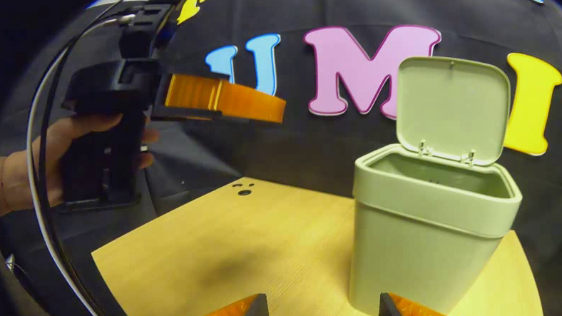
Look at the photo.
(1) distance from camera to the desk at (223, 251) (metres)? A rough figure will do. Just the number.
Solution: 0.50
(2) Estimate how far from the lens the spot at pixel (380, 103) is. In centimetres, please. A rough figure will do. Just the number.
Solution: 53
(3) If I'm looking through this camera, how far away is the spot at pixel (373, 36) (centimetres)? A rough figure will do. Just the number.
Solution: 46
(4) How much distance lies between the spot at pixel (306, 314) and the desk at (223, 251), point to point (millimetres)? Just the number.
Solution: 275
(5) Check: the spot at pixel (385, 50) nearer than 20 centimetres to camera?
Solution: No
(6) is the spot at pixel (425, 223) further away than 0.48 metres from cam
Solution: No
